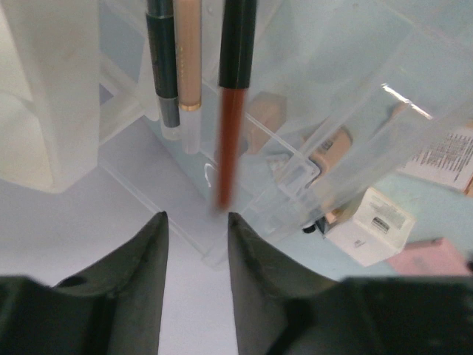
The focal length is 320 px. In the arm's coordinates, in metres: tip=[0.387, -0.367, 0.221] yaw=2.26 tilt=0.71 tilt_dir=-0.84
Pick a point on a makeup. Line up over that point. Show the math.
Makeup: pixel (159, 16)
Going straight down, the gripper lands at: (368, 44)
Gap right in the picture ≈ -0.060 m
Gap up in the picture ≈ 0.060 m
Picture right, in the arm's axes = (cos(yaw), sin(yaw)) = (cos(2.26), sin(2.26)) = (-0.636, 0.772)
Picture up, in the arm's axes = (-sin(yaw), cos(yaw)) = (-0.772, -0.636)
Move = gap right · picture right + gap up · picture up = -0.060 · (-0.636, 0.772) + 0.060 · (-0.772, -0.636) = (-0.008, -0.084) m
Goal = tip + move = (0.387, -0.367) + (-0.008, -0.084) = (0.379, -0.451) m
Length of the move = √((-0.008)² + (-0.084)²) = 0.084 m
Lined up before moving (within 0.02 m)? 0.084 ≥ 0.02, so no
